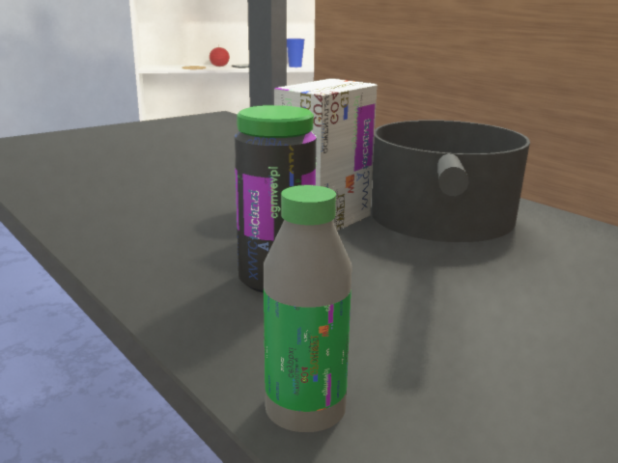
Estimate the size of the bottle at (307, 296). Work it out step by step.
Actual size ≈ 14.6 cm
Opposite edges: (307, 185), (307, 431)
Size in pixels = 431 - 185 = 246 px
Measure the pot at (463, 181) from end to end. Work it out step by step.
Actual size ≈ 15.9 cm
Opposite edges: (373, 174), (522, 187)
Size in pixels = √((522 - 373)² + (187 - 174)²) = 150 px
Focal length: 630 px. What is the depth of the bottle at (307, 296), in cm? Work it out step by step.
Depth = focal length · actual size / size in pixels = 630 · 14.6 / 246 = 37.4 cm
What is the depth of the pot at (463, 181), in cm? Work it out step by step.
Depth = focal length · actual size / size in pixels = 630 · 15.9 / 150 = 66.8 cm
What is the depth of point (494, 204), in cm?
64.7
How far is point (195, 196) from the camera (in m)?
0.784
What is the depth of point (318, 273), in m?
0.338
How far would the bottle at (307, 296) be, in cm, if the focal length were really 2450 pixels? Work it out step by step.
Depth = focal length · actual size / size in pixels = 2450 · 14.6 / 246 = 145.4 cm
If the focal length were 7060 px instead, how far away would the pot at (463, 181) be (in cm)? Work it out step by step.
Depth = focal length · actual size / size in pixels = 7060 · 15.9 / 150 = 748.4 cm
